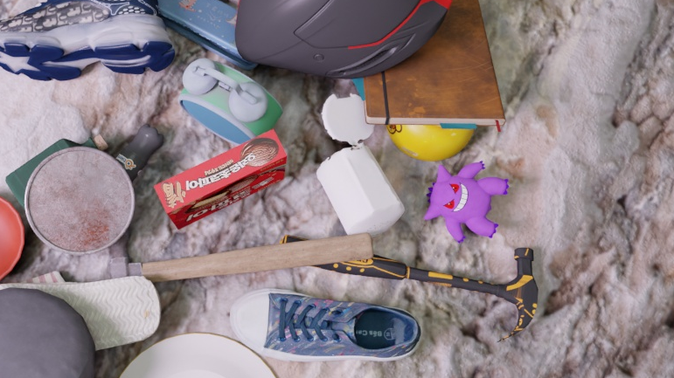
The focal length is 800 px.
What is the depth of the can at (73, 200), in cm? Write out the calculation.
Edge pixels: (24, 200), (135, 200)
True size parallel to the image plane: about 13.5 cm
Size in the image = 135 - 24 = 111 px
Depth = focal length * true size / size in the image = 800 * 13.5 / 111 = 97.3 cm
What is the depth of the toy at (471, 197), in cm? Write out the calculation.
Edge pixels: (428, 193), (507, 193)
True size parallel to the image plane: about 9.8 cm
Size in the image = 507 - 428 = 79 px
Depth = focal length * true size / size in the image = 800 * 9.8 / 79 = 99.2 cm
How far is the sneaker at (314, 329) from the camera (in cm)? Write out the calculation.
Edge pixels: (229, 314), (417, 345)
True size parallel to the image plane: about 22.9 cm
Size in the image = sqrt((417 - 229)^2 + (345 - 314)^2) = 191 px
Depth = focal length * true size / size in the image = 800 * 22.9 / 191 = 95.9 cm
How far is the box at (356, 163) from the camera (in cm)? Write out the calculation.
Edge pixels: (325, 99), (376, 234)
True size parallel to the image plane: about 17.8 cm
Size in the image = sqrt((376 - 325)^2 + (234 - 99)^2) = 144 px
Depth = focal length * true size / size in the image = 800 * 17.8 / 144 = 98.9 cm
